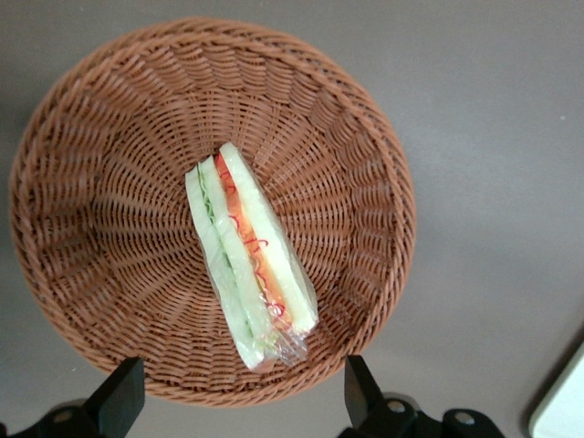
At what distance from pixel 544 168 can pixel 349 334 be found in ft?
0.756

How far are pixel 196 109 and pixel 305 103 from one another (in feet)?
0.278

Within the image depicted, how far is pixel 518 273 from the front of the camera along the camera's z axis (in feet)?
1.121

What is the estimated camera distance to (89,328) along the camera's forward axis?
0.282 m

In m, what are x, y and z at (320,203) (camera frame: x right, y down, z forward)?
(0.022, -0.017, 0.297)

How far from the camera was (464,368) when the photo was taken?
36.5 cm

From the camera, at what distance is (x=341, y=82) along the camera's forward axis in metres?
0.238

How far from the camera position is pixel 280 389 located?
0.291 meters

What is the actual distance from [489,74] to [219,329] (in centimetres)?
32.1

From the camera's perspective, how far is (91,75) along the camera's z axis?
0.742 ft

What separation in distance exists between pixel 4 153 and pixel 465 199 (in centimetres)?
39.4

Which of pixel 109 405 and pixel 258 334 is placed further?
pixel 258 334

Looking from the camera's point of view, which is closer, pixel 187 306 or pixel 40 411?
pixel 187 306

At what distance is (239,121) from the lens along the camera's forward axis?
0.280 metres

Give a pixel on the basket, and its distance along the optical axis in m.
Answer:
[109, 229], 0.294 m

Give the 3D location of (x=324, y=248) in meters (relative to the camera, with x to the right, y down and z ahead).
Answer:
(0.026, 0.022, 0.306)

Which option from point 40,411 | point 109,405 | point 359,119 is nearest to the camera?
point 109,405

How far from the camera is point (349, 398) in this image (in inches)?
5.48

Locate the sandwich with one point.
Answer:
[251,265]
